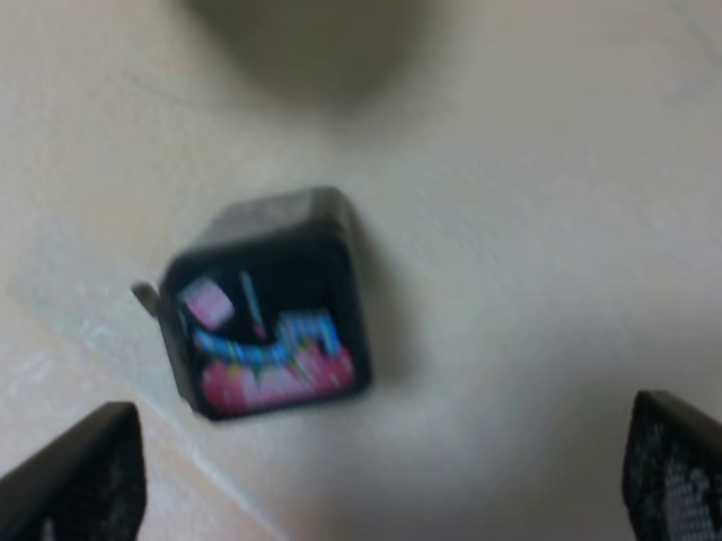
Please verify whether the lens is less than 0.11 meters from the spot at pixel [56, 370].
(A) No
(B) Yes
(A)
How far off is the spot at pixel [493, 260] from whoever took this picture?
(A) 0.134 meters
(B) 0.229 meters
(B)
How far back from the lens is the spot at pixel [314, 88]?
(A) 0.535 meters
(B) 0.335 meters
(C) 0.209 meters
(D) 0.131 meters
(C)
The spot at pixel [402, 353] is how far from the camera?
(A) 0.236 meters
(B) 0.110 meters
(A)
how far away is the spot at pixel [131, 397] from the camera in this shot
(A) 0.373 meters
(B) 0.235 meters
(B)
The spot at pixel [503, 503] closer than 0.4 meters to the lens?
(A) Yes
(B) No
(A)
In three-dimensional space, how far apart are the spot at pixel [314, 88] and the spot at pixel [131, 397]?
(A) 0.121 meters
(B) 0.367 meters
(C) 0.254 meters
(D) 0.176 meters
(A)
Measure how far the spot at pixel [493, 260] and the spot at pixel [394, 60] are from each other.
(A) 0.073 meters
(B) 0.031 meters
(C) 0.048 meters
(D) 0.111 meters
(A)
